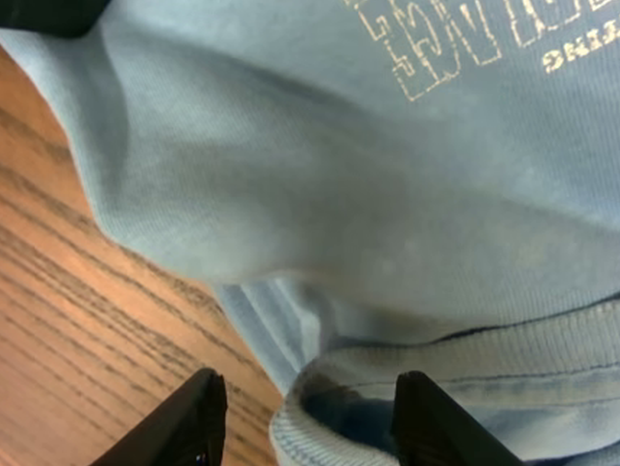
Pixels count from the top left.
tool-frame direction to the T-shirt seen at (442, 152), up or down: up
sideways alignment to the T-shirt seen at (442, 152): 3.1 centimeters right
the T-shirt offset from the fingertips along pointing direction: 3.3 centimeters
